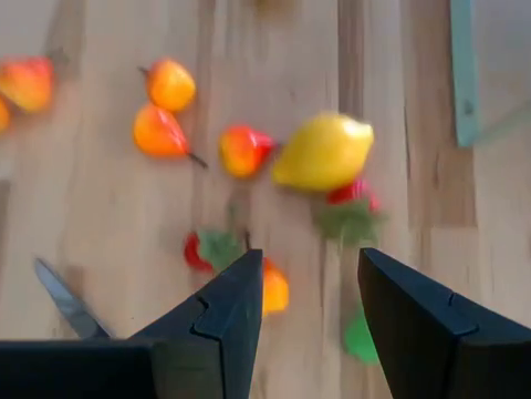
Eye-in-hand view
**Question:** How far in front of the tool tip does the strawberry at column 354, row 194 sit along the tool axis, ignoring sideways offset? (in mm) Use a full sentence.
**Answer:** In the pointing direction, the distance still to close between the jaws and the strawberry at column 354, row 194 is 96 millimetres.

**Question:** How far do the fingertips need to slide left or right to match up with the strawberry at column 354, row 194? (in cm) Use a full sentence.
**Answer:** The off-center distance of the strawberry at column 354, row 194 from the gripper centerline is 3.0 centimetres to the right.

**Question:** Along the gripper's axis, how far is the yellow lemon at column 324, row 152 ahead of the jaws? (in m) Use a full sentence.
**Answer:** Along the tool axis, the yellow lemon at column 324, row 152 sits beyond the tool tip by 0.101 metres.

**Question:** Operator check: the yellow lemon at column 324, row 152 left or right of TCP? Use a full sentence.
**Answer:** In the photo, the yellow lemon at column 324, row 152 is found to the right of the gripper.

